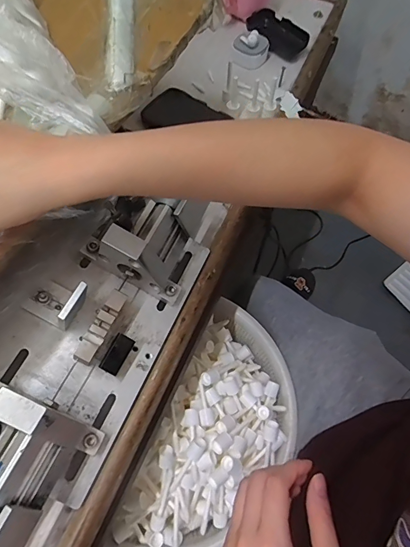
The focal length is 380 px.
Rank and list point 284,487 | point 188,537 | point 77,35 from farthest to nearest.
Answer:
point 188,537 → point 77,35 → point 284,487

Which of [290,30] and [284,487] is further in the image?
[290,30]

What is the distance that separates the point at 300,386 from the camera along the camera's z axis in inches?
20.99

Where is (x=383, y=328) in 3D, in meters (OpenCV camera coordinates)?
(0.635, 0.195, 1.343)

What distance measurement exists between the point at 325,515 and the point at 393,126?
1.457m

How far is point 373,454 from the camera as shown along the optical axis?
383 mm

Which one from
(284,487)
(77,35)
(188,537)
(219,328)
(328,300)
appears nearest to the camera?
(284,487)

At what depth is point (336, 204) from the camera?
0.281m

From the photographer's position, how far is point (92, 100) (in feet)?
1.100

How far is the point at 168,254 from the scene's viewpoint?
375mm

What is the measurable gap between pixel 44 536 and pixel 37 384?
0.421ft

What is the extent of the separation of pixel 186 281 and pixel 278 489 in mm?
217

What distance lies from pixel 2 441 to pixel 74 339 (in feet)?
0.355

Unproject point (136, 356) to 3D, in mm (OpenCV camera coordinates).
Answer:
(-68, 83, 376)

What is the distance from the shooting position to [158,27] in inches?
15.37

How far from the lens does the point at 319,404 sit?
19.78 inches

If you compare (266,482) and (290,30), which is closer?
(266,482)

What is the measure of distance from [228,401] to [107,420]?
21.8 cm

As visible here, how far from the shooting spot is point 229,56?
0.618 meters

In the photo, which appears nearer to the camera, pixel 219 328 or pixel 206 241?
pixel 206 241

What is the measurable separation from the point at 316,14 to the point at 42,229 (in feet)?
2.338

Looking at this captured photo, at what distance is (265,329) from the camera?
596mm

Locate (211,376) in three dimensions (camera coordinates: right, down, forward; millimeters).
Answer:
(9, 140, 516)
